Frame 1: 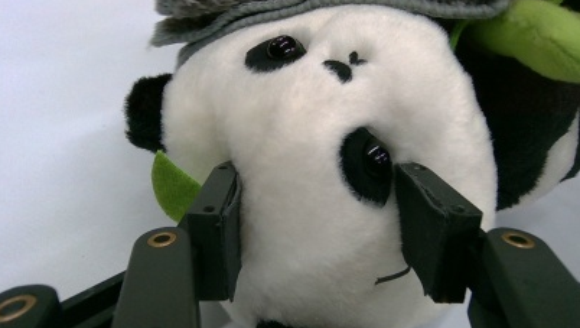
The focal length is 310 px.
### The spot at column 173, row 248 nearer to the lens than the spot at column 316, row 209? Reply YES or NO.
YES

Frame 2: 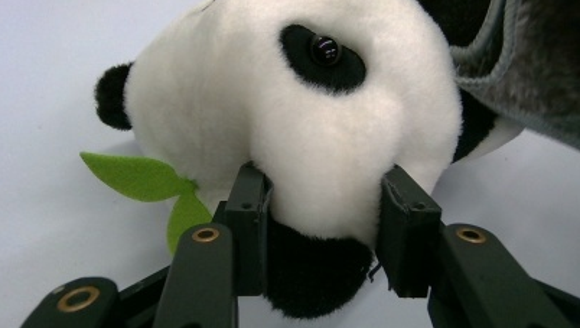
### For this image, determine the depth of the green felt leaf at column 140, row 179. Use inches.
4.7 inches

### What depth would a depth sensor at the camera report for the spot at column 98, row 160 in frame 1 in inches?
6.8 inches

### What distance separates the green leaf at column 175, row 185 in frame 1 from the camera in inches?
4.0 inches

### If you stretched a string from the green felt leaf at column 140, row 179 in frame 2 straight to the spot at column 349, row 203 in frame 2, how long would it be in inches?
3.2 inches

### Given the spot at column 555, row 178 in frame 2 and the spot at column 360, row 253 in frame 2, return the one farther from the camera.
the spot at column 555, row 178 in frame 2

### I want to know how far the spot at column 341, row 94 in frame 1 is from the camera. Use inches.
4.0 inches

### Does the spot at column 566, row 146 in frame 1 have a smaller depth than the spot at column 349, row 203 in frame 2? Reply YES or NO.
NO

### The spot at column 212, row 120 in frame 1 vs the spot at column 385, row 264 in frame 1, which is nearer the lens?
the spot at column 385, row 264 in frame 1

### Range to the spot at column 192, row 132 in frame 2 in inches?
4.2 inches

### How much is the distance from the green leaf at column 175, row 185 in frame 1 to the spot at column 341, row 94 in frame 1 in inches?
2.4 inches

